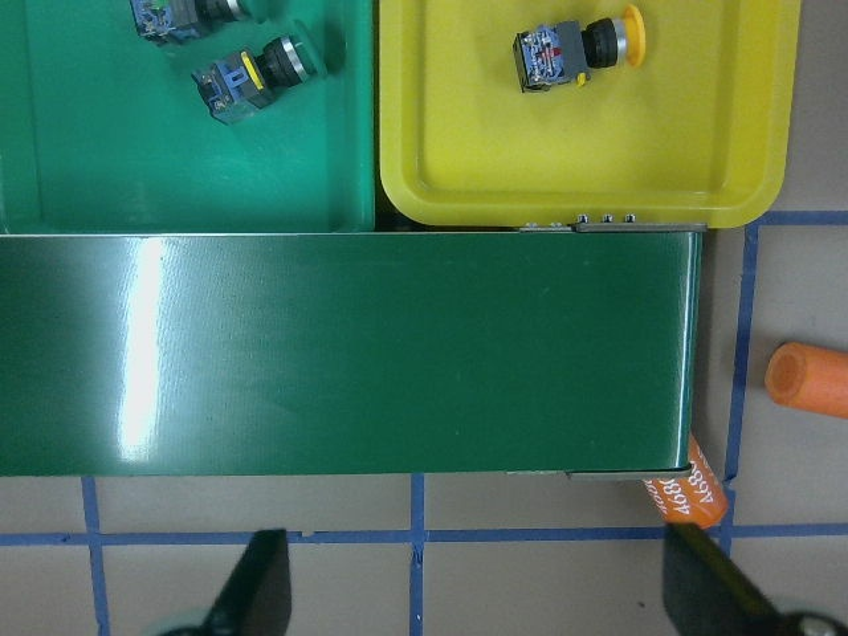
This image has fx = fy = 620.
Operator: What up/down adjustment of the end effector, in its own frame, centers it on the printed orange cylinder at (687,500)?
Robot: down 9.5 centimetres
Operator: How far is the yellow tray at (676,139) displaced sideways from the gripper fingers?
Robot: right 15.9 centimetres
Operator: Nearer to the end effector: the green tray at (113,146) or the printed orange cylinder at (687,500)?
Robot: the printed orange cylinder
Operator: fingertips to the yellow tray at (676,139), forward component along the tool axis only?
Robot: ~28.3 centimetres
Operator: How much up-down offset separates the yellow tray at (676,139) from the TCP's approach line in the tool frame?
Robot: up 15.0 centimetres
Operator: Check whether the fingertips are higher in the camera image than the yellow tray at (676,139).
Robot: no
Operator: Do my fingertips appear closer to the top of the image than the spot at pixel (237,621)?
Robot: yes
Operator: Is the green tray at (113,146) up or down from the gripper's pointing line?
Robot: up
